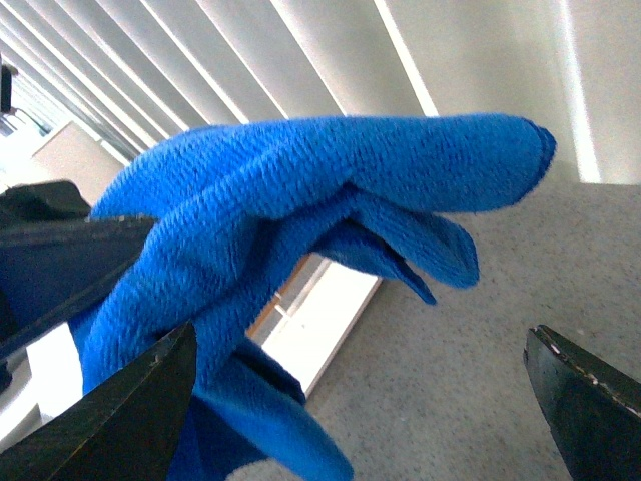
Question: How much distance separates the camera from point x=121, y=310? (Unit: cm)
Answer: It's roughly 10.8cm from the lens.

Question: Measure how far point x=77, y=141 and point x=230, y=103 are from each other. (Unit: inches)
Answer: Around 34.7in.

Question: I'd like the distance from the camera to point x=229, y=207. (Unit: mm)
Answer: Estimated at 104mm.

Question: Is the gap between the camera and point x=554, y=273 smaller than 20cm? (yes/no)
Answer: No

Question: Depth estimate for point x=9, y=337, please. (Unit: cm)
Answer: Roughly 13.3cm from the viewpoint.

